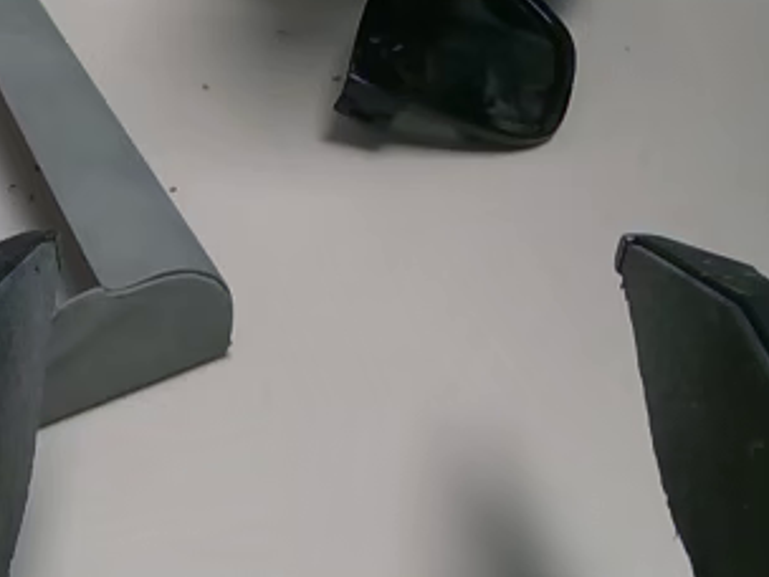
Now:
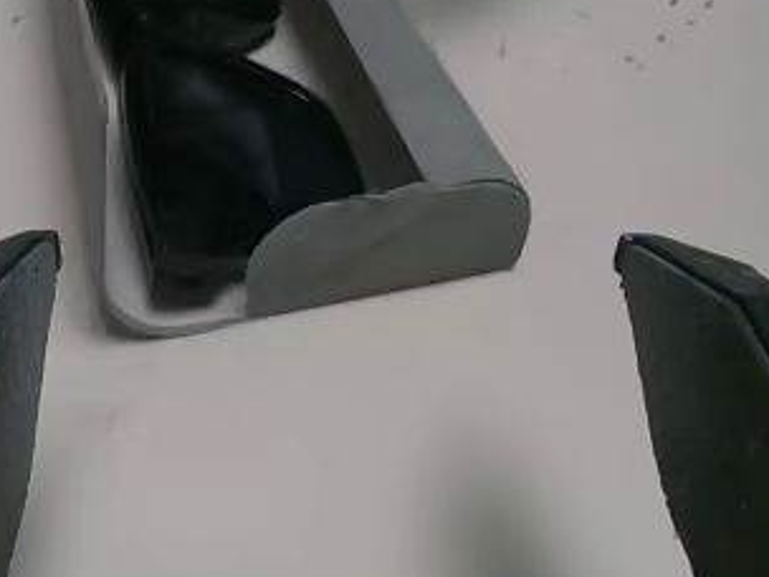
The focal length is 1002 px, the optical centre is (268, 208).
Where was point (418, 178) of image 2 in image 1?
[94, 283]
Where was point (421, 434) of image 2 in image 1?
[138, 576]
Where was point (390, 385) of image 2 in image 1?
[101, 523]
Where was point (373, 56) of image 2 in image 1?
[48, 143]
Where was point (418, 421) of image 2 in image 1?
[134, 561]
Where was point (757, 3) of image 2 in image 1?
hidden
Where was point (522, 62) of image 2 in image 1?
[225, 112]
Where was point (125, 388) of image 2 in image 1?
out of view
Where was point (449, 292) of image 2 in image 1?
[160, 395]
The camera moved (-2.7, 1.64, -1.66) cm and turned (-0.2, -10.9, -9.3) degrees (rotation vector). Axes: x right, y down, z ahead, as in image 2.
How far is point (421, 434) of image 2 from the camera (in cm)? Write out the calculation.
Match in image 1: (138, 576)
Lens distortion: small
Corrected for the turn = (138, 576) rotated by (0.2, 10.9, 9.3) degrees = (272, 558)
Disparity in x = 272 - 421 = -149 px
Pixels from centre = 272 - 268 = 4 px
Depth = (focal length * move right - pixels from centre * move ahead) / disparity = (1002 * (-2.7) - 4 * (-1.66)) / (-149) = (-2705.4 - (-6.64)) / (-149) = -2698.76 / (-149) = 18.1 cm
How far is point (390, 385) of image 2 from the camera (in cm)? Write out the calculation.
Match in image 1: (101, 523)
Lens distortion: small
Corrected for the turn = (101, 523) rotated by (0.2, 10.9, 9.3) degrees = (245, 498)
Disparity in x = 245 - 390 = -145 px
Pixels from centre = 245 - 268 = -23 px
Depth = (focal length * move right - pixels from centre * move ahead) / disparity = (1002 * (-2.7) - (-23) * (-1.66)) / (-145) = (-2705.4 - 38.18) / (-145) = -2743.58 / (-145) = 18.9 cm
